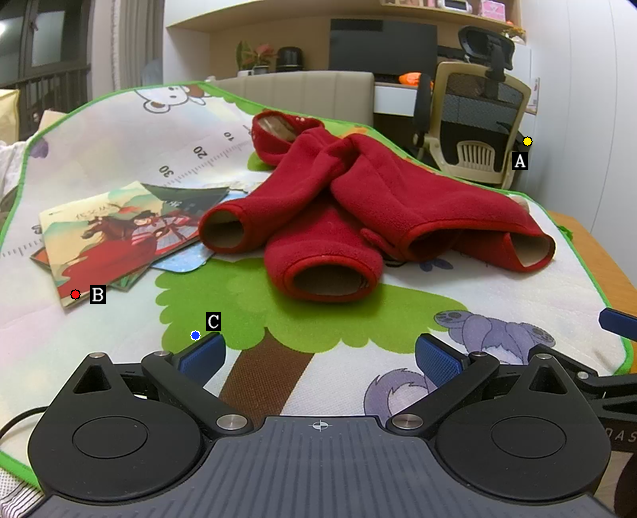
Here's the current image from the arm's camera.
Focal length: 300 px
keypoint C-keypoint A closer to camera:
keypoint C
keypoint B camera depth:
225 mm
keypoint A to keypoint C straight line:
1753 mm
